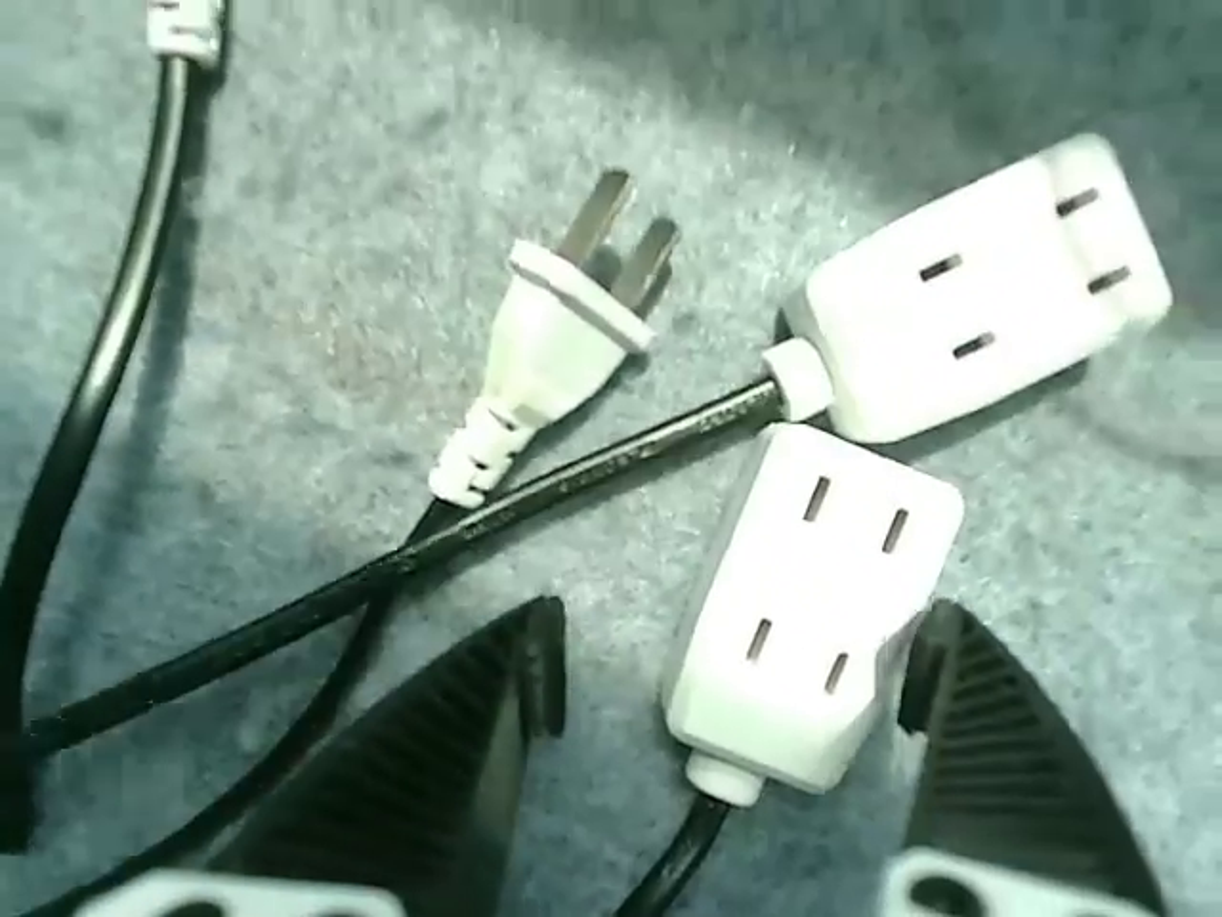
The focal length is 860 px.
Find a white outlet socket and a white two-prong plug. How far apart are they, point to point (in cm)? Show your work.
White outlet socket: at (821, 574), depth ≈ 12.4 cm
White two-prong plug: at (566, 337), depth ≈ 12.5 cm
Gap across the image ≈ 5.0 cm
Depth gap = 12.5 − 12.4 = 0.1 cm
Straight-line distance = √(gap across the image² + depth gap²) = √(5.0² + 0.1²) = 5.0 cm
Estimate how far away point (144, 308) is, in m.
0.126
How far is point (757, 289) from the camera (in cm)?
13.9
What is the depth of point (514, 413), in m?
0.127
